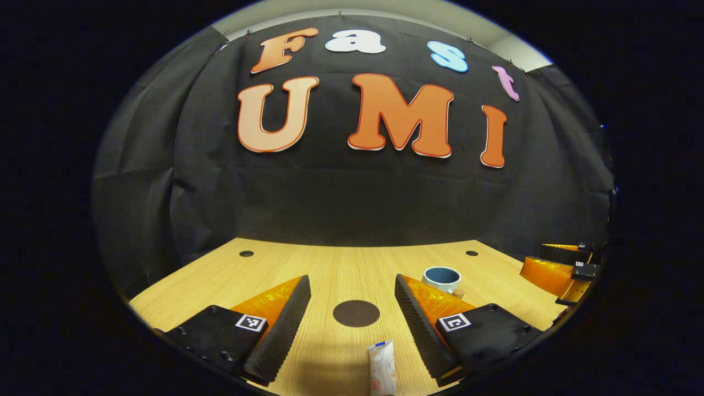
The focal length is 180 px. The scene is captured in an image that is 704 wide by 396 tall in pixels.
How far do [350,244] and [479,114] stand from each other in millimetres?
827

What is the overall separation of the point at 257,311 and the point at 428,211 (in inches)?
26.20

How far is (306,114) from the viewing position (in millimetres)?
500

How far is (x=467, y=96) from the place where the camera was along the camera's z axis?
0.491 metres

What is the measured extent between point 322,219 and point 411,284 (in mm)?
531

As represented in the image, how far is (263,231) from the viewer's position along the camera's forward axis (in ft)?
2.056

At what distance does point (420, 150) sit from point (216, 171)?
767 millimetres

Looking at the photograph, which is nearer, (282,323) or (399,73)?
(282,323)

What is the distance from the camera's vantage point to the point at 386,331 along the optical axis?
22.9 centimetres

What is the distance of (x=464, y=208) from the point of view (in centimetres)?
63.3

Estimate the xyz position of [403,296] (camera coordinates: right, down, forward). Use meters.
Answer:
(0.038, 0.077, 0.110)

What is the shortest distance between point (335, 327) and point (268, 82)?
32.99 inches

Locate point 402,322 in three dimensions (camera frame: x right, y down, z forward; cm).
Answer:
(9.5, 25.3, 25.1)

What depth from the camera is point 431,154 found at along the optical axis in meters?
0.564

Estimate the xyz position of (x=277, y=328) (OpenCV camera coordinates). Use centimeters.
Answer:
(-3.8, 7.2, 6.2)

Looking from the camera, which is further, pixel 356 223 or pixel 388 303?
pixel 356 223

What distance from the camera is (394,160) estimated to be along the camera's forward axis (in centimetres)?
57.4

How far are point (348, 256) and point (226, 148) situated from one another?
0.637 meters

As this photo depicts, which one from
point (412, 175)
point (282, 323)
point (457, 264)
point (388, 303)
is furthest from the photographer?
point (412, 175)

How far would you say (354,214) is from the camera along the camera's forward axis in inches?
24.73

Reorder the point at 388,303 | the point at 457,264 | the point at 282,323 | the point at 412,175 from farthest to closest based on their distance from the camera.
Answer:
the point at 412,175, the point at 457,264, the point at 388,303, the point at 282,323

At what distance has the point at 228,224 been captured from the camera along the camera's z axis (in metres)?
0.599

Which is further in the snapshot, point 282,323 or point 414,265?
point 414,265
